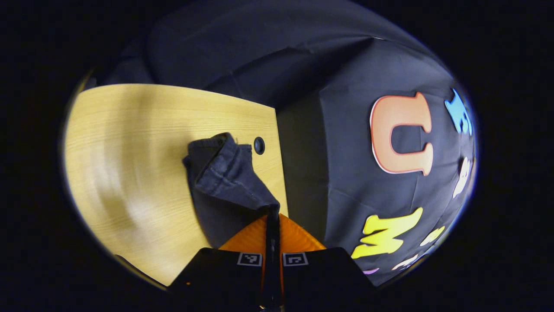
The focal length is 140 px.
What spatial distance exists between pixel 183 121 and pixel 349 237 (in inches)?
26.67

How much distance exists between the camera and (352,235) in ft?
1.366

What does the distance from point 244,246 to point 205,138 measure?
221mm

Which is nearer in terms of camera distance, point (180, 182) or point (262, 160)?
point (180, 182)

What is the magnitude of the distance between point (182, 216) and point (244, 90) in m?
0.547

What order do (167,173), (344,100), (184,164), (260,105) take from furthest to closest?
(260,105) → (344,100) → (184,164) → (167,173)

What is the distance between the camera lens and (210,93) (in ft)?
0.779

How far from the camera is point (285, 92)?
1.478 ft

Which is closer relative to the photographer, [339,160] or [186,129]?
[186,129]

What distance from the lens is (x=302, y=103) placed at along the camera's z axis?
0.415 meters

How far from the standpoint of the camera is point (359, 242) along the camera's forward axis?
411 mm

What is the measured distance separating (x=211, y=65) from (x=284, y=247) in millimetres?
606

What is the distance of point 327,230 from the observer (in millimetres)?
456

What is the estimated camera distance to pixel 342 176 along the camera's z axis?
1.289 feet

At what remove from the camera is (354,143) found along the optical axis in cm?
36.2

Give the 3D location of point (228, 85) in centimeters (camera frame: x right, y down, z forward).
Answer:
(-20.1, -34.9, 48.8)

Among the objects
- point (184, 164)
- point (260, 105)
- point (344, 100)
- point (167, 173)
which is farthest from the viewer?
point (260, 105)

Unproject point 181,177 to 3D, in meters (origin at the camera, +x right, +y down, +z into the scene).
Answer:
(-0.151, 0.034, 0.182)

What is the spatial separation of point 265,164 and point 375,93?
440 mm

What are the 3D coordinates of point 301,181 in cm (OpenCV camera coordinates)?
(9.1, 9.3, 46.8)

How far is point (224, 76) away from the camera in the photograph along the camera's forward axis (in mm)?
433

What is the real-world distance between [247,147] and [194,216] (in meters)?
0.212

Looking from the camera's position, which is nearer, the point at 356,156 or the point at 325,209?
the point at 356,156
